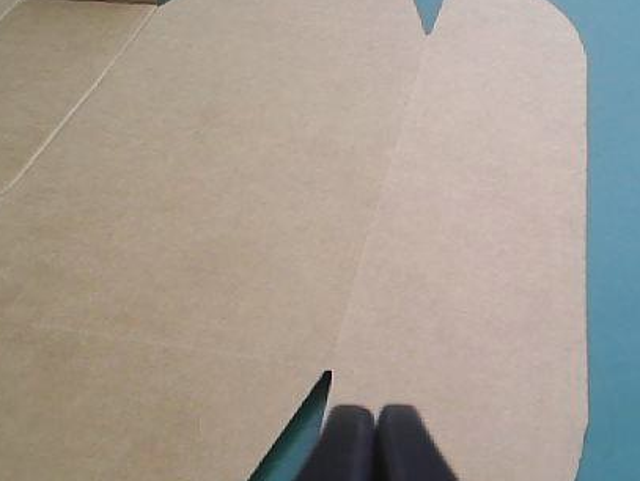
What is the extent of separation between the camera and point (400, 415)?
4.48 inches

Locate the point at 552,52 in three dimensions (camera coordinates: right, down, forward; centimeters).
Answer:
(14.7, -11.9, 48.7)

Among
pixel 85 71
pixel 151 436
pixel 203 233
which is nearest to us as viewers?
pixel 151 436

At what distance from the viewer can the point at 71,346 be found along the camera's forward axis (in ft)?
1.054

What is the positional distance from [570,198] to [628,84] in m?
0.120

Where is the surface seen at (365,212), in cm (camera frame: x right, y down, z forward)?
(2.2, -1.3, 37.9)

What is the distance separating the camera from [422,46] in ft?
1.622

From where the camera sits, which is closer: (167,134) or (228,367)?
(228,367)

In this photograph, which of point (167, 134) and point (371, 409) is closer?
point (371, 409)

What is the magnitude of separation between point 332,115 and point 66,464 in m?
0.238

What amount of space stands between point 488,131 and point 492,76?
5.7 centimetres

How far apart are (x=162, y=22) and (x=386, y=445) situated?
0.451 m

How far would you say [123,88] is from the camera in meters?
0.454

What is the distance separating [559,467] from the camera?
27.9 cm

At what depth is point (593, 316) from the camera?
331 millimetres

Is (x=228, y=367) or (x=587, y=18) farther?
(x=587, y=18)

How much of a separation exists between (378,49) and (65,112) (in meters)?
0.189

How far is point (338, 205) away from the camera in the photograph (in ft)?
1.260

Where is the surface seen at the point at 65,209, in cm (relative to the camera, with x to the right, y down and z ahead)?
(-12.1, -1.4, 38.0)

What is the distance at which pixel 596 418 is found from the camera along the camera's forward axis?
294 mm

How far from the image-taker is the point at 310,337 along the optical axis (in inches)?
12.73

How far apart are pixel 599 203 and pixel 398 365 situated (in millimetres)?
148

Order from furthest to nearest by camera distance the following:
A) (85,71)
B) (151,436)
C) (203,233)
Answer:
1. (85,71)
2. (203,233)
3. (151,436)
